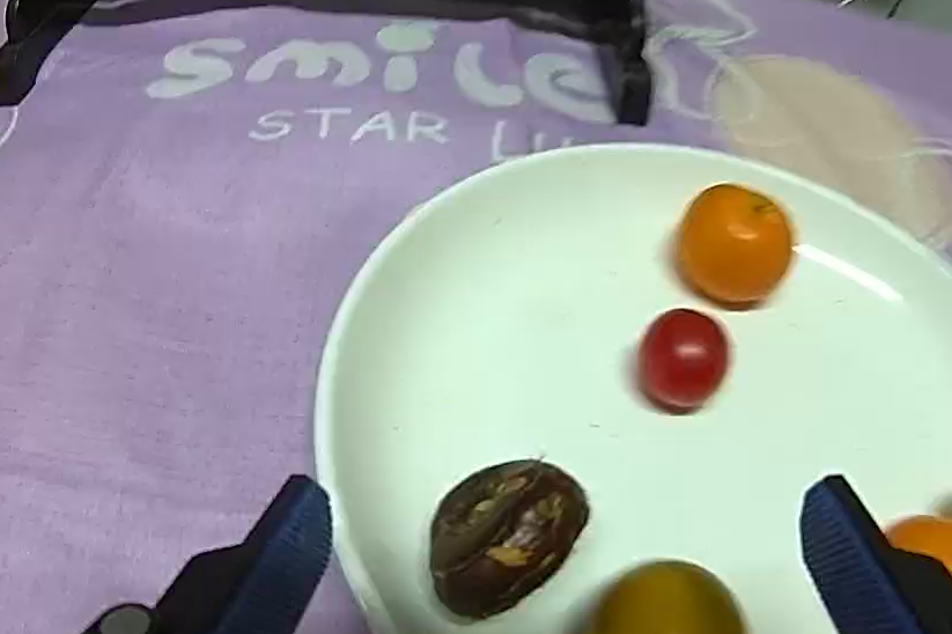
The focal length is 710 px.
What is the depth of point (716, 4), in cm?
47.2
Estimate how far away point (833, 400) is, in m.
0.24
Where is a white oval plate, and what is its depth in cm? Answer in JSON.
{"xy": [518, 299], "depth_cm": 24.2}
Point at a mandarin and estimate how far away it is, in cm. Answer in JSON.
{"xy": [735, 241], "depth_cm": 24.8}
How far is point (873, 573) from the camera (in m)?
0.09
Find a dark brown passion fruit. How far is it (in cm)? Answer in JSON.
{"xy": [509, 538], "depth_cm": 15.4}
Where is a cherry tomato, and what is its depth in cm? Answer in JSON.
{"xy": [683, 360], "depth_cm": 21.3}
